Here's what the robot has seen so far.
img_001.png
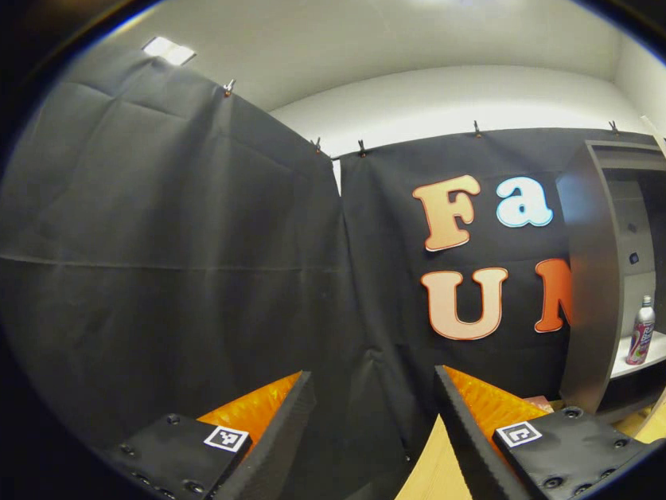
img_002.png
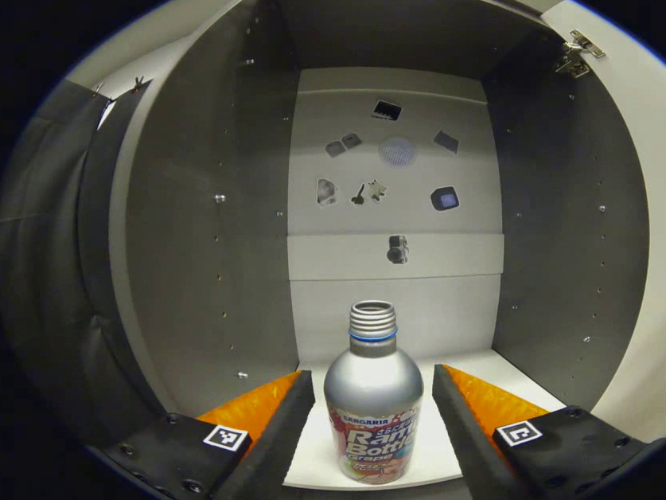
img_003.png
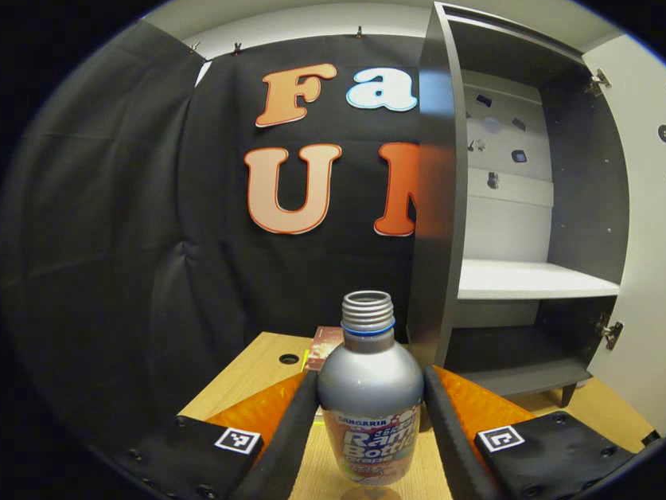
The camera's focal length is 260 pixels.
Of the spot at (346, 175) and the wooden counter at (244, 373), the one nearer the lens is the wooden counter at (244, 373).
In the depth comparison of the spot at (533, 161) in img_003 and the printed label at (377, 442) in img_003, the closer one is the printed label at (377, 442) in img_003.
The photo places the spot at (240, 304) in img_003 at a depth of 0.906 metres.
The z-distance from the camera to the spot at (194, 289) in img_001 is 0.472 metres.
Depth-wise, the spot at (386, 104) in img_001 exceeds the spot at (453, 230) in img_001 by 0.659 metres.
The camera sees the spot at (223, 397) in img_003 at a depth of 0.451 metres.
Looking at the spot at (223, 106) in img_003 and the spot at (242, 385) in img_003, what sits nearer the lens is the spot at (242, 385) in img_003.
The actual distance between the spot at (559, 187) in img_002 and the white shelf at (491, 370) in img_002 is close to 0.322 metres.
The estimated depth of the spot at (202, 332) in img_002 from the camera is 0.156 metres.
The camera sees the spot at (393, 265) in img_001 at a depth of 1.071 metres.
